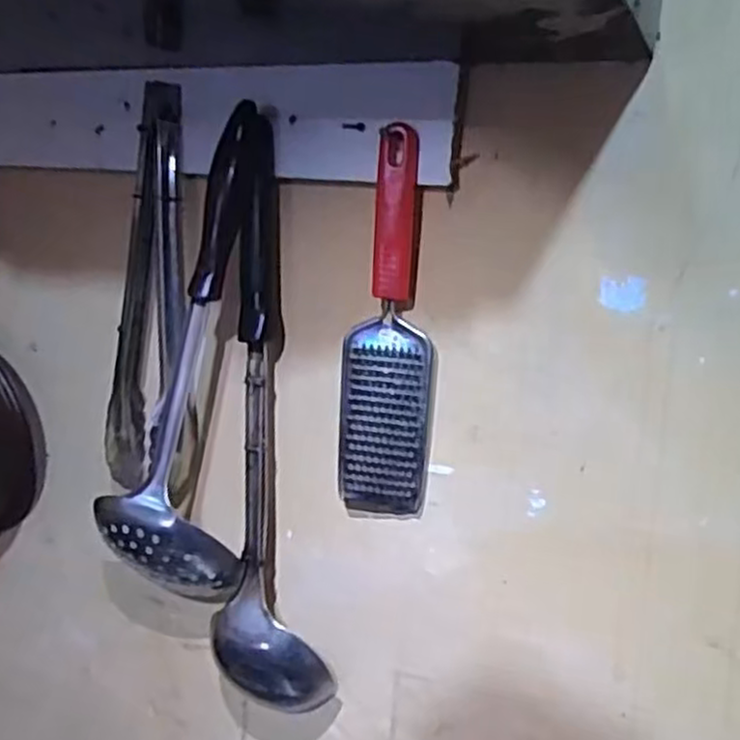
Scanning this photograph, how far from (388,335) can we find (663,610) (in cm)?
21.7

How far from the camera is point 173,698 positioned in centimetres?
59.3

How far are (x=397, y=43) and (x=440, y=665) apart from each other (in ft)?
1.25

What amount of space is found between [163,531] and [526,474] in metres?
0.23

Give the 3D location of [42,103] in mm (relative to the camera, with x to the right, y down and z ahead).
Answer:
(-244, -199, 554)

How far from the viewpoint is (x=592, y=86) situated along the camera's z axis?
39.0 centimetres

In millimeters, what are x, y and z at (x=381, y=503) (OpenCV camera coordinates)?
(7, 83, 467)

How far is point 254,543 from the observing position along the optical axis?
1.603ft

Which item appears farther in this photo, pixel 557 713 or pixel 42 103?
pixel 42 103

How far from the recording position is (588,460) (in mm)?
417

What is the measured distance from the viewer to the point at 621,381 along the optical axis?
40.4 centimetres

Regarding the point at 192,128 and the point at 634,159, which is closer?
the point at 634,159

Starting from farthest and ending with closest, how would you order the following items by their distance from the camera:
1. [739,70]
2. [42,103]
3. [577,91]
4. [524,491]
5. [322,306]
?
[42,103] > [322,306] > [524,491] > [577,91] > [739,70]

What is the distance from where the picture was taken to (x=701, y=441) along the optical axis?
1.277ft

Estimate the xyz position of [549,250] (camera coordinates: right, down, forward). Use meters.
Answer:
(0.101, -0.067, 0.415)

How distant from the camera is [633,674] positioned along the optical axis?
42.4cm

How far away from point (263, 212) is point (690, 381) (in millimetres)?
273

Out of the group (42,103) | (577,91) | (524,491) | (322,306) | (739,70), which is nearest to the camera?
(739,70)

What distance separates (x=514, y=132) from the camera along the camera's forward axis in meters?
0.41

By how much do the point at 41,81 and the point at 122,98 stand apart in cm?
6.8

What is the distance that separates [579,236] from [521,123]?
72 millimetres

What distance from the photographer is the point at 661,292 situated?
15.30 inches

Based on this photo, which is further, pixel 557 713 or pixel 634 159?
pixel 557 713
